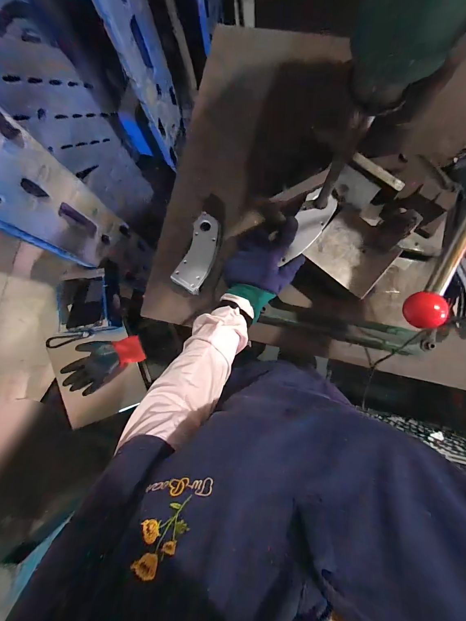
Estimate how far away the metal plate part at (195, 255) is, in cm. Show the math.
Edges: (214, 218), (183, 289)
True size ≈ 17.3 cm
Size in the image = √((214 − 183)² + (289 − 218)²) = 77 px
Focal length ≈ 280 px
Distance = focal length × true size / size in the image = 280 × 17.3 / 77 = 62.9 cm
